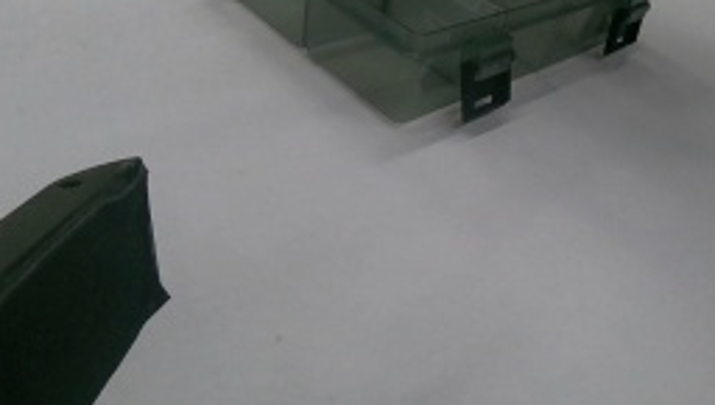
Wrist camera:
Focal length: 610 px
Is the spot at <495, 361> in front of the spot at <227, 20>, as seen from the camera? Answer: Yes.
Report the depth value at the spot at <423, 308>. Answer: 18cm.
Has the spot at <420, 356> got more than 40cm of space between it and the camera? Answer: No.
Please report the distance between the lens and the spot at <314, 249>. Answer: 19cm.
Compute the depth of the spot at <152, 177> in camera coordinates. Answer: 20cm.
distance camera the spot at <191, 107> Answer: 23cm.
